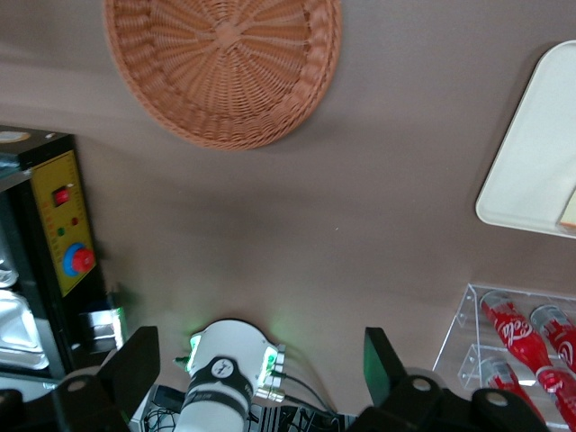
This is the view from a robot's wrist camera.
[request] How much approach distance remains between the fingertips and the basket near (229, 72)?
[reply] 36.1 centimeters
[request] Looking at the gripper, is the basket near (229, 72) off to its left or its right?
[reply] Left
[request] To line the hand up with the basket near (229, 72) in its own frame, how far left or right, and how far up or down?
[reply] Left 7.1 centimeters, then up 20.2 centimeters
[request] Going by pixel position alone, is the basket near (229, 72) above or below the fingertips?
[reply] Above
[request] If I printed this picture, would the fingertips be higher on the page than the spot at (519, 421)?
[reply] Yes
